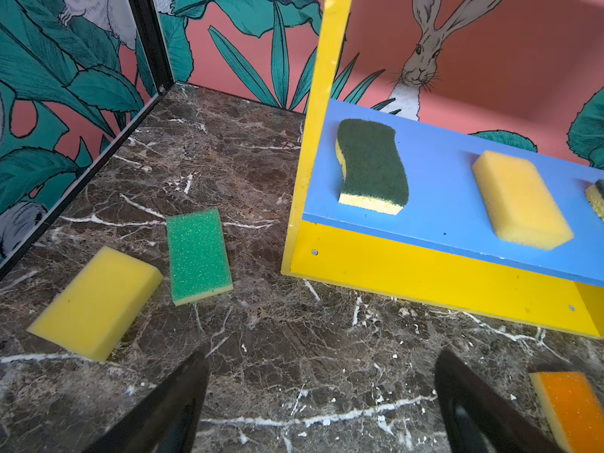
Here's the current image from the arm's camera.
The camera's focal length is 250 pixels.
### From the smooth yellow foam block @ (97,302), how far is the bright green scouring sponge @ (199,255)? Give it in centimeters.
roughly 10.9 cm

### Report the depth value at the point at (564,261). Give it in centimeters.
Somewhere near 26.0 cm.

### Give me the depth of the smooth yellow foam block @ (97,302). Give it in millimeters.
About 292 mm from the camera.

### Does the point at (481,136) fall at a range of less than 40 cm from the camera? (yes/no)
no

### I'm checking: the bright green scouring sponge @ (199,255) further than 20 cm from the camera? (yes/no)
yes

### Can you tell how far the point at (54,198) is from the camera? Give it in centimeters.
Maybe 42.8 cm.

